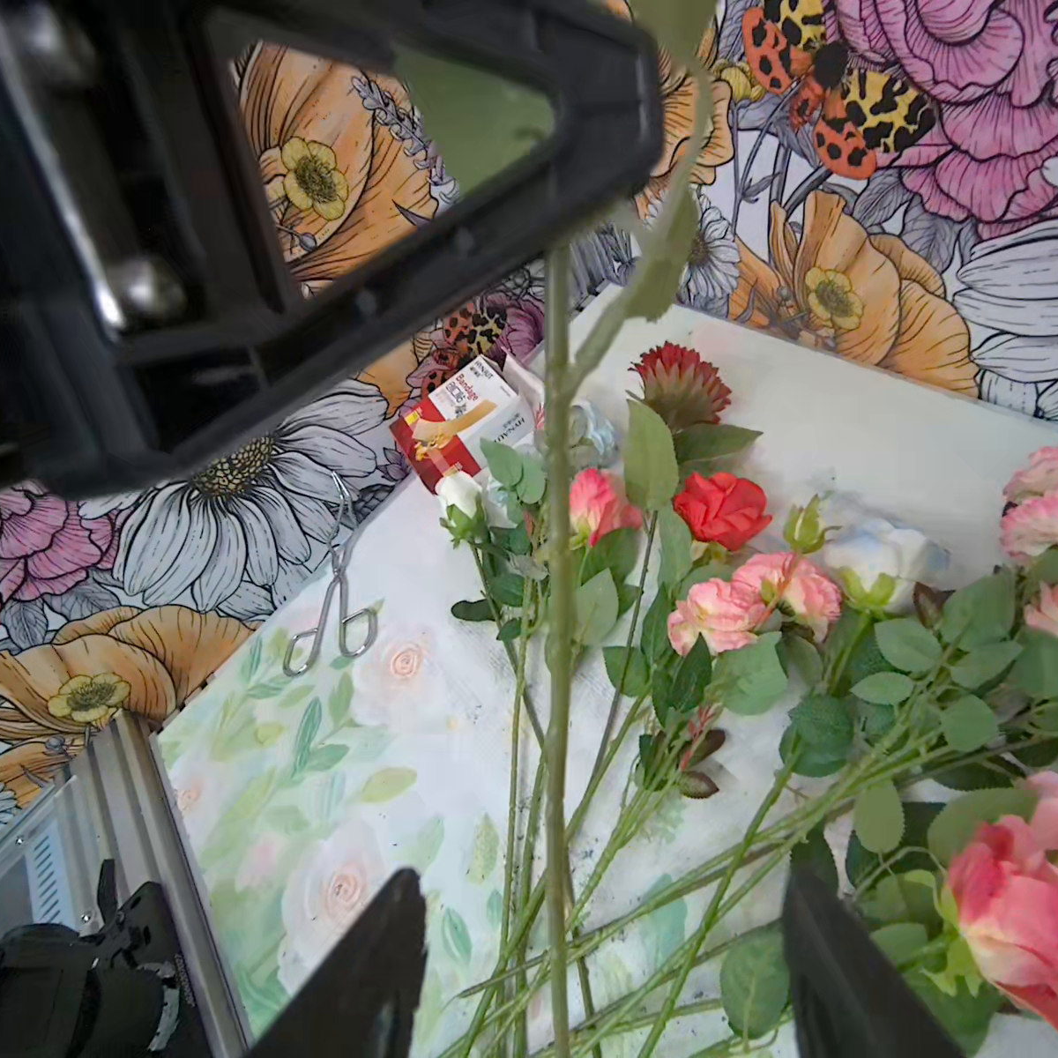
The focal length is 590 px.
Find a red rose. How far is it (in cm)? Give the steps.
Position in the image: (723, 504)
Edge pixels: (692, 474), (750, 538)
Apparent span = sqrt((750 - 692)**2 + (538 - 474)**2) = 86 px
True span ~ 6.6 cm
Distance = focal length * true span / apparent span = 590 * 6.6 / 86 = 45.3 cm
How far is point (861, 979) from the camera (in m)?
0.070
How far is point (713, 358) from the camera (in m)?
0.610
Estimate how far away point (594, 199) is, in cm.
8.1
